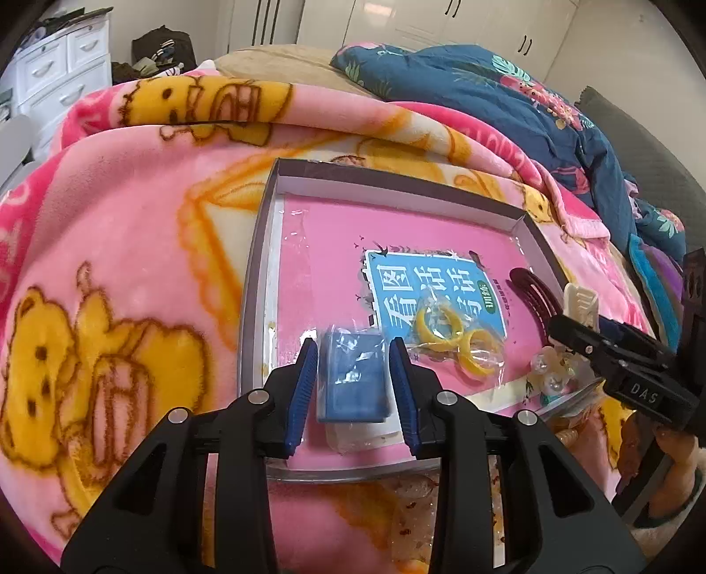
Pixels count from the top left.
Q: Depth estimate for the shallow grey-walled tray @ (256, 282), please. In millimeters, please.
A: ~152 mm
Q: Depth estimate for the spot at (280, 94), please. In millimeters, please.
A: ~243 mm
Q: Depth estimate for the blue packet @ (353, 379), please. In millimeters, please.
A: ~115 mm
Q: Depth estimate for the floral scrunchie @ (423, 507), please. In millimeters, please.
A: ~103 mm
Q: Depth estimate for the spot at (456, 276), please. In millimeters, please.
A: ~229 mm
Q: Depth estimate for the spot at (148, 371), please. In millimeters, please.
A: ~122 mm
